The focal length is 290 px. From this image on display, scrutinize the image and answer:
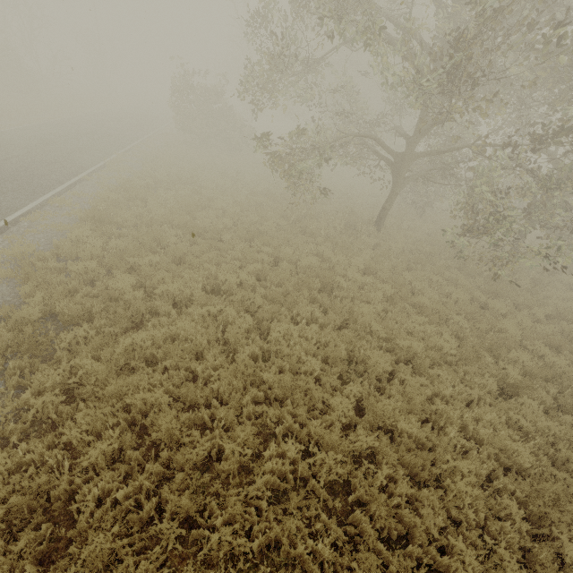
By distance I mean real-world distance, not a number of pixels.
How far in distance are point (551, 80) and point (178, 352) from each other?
47.2ft

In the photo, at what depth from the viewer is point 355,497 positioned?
4656mm

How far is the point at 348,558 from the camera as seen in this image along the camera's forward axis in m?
3.96

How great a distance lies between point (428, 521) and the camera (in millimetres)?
4297

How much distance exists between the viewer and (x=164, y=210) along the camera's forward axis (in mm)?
12078

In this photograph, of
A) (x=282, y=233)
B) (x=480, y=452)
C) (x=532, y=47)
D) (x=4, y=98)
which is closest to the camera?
(x=480, y=452)

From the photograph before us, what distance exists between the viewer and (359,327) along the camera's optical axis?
8.05 meters

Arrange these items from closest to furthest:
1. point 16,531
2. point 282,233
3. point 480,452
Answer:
1. point 16,531
2. point 480,452
3. point 282,233

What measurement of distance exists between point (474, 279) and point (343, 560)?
1180 centimetres

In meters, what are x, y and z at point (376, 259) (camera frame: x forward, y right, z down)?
(11.58, 3.64, -1.10)

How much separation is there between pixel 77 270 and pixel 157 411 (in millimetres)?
4732

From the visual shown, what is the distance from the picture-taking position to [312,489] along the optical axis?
4.74 metres

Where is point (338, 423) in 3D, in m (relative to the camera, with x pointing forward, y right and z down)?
(5.41, 0.99, 2.59)

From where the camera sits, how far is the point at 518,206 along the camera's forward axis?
2084 cm

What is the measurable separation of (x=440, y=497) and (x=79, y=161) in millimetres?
20332

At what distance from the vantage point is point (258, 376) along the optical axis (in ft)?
20.2

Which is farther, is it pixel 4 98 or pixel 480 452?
pixel 4 98

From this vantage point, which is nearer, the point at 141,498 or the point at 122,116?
the point at 141,498

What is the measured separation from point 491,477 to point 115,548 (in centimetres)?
633

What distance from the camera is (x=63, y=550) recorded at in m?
3.70

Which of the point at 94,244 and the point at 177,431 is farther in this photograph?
the point at 94,244
